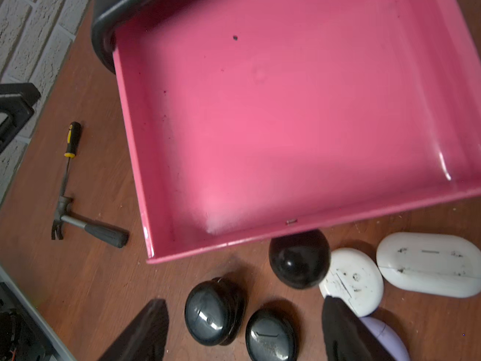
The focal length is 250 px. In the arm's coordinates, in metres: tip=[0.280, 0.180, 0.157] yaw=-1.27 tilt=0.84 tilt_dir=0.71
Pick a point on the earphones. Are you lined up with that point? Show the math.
Earphones: pixel (351, 280)
Spot straight below the gripper: (316, 279)
Error right in the picture: about 0.031 m
Error up in the picture: about 0.002 m
Picture right, in the arm's axes = (cos(yaw), sin(yaw)) = (cos(-1.27), sin(-1.27)) = (0.296, -0.955)
Picture up, in the arm's axes = (-sin(yaw), cos(yaw)) = (0.955, 0.296)
Move = error right * picture right + error up * picture up = 0.031 * (0.296, -0.955) + 0.002 * (0.955, 0.296) = (0.011, -0.029) m
Target = tip + move = (0.280, 0.180) + (0.011, -0.029) = (0.291, 0.151) m
Distance to move = sqrt(0.011^2 + (-0.029)^2) = 0.031 m
Lined up (within 0.02 m)? 0.031 >= 0.02, so no
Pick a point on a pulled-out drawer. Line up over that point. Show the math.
Pulled-out drawer: pixel (286, 109)
Spot straight below the gripper: (316, 279)
Error right in the picture: about 0.010 m (measured parallel to the ground, though from here the point appears left of the landing spot)
Error up in the picture: about 0.095 m
Picture right, in the arm's axes = (cos(yaw), sin(yaw)) = (cos(-1.27), sin(-1.27)) = (0.296, -0.955)
Picture up, in the arm's axes = (-sin(yaw), cos(yaw)) = (0.955, 0.296)
Move = error right * picture right + error up * picture up = 0.010 * (0.296, -0.955) + 0.095 * (0.955, 0.296) = (0.094, 0.019) m
Target = tip + move = (0.280, 0.180) + (0.094, 0.019) = (0.374, 0.199) m
Distance to move = sqrt(0.094^2 + 0.019^2) = 0.096 m
Lined up before the move (within 0.02 m)? 0.096 >= 0.02, so no
